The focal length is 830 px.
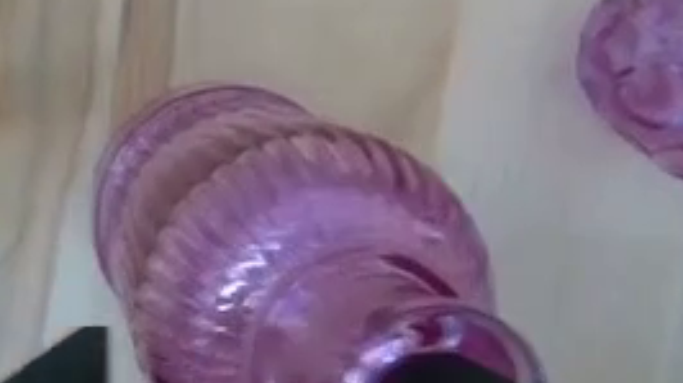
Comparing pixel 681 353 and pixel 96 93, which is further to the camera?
pixel 681 353

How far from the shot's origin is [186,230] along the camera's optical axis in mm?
118

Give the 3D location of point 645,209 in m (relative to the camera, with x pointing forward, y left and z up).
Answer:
(0.261, -0.085, -0.006)

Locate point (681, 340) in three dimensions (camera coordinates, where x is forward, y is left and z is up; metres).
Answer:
(0.275, -0.101, -0.046)

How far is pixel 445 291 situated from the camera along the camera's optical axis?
10.9cm

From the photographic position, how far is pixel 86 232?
206 mm

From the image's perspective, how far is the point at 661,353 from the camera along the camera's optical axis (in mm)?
274

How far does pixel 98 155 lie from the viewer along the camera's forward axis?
0.667 feet

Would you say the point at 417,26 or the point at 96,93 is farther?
the point at 417,26

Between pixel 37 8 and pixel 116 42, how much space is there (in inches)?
0.81

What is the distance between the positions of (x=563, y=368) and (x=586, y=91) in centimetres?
8.4

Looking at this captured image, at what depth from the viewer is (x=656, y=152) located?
0.699 ft

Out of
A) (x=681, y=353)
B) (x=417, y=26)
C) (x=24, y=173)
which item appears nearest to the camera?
(x=24, y=173)

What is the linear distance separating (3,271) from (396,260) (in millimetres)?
130

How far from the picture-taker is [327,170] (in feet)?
0.397

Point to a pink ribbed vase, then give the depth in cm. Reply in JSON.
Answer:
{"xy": [291, 289], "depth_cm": 10.7}

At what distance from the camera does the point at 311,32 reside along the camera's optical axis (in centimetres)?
21.6

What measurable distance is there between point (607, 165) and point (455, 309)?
0.165 m
